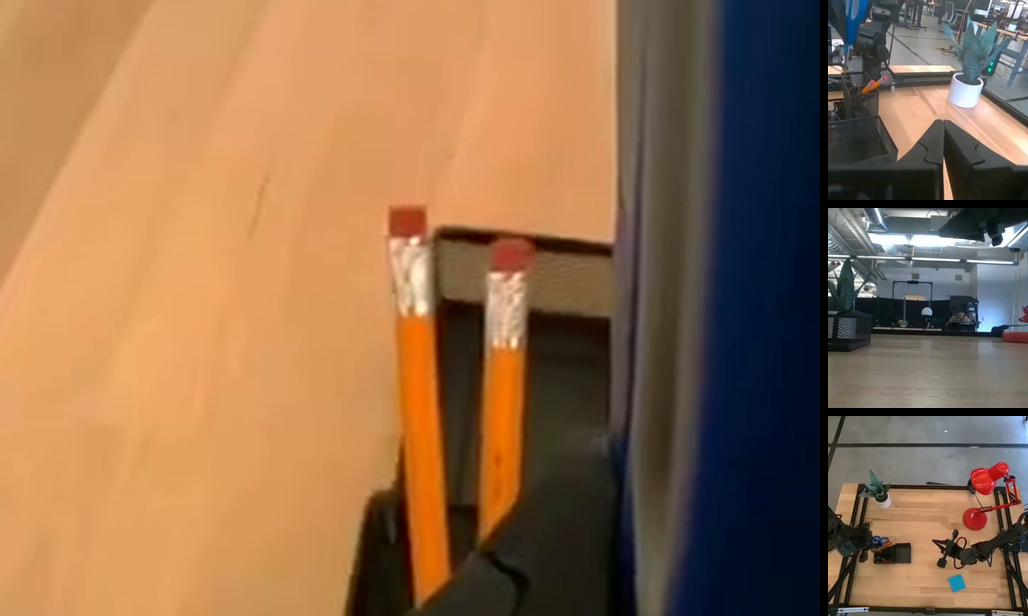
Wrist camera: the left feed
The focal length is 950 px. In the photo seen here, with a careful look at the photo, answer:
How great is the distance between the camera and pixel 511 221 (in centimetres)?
36.4

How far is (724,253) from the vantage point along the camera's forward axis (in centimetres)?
4.6

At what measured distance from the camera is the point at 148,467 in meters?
0.316

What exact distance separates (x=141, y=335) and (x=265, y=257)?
51 millimetres

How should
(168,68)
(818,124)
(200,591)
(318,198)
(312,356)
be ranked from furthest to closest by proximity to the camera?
(168,68) > (318,198) > (312,356) > (200,591) > (818,124)

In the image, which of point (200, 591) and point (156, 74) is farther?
point (156, 74)

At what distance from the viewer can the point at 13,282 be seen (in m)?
0.354

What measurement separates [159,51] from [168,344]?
0.464ft

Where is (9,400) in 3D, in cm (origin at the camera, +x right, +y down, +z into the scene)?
(-12.9, 3.0, 33.0)

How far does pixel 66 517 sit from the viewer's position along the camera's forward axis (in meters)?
0.308

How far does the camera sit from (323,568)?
11.71 inches

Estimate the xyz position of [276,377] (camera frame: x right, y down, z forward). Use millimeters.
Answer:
(-44, 24, 332)

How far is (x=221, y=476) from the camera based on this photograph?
0.314 metres

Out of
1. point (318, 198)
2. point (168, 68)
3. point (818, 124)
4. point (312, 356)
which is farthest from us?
point (168, 68)

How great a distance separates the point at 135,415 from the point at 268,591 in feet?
0.247

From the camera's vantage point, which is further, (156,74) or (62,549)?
(156,74)

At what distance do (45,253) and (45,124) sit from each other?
6.2 cm

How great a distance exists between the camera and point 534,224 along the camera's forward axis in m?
0.363

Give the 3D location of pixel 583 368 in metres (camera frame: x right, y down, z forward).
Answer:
(0.061, 0.021, 0.322)

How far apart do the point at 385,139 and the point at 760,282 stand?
0.348 m

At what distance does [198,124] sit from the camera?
0.391 meters

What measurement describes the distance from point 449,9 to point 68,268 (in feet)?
0.635

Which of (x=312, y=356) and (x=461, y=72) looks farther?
(x=461, y=72)
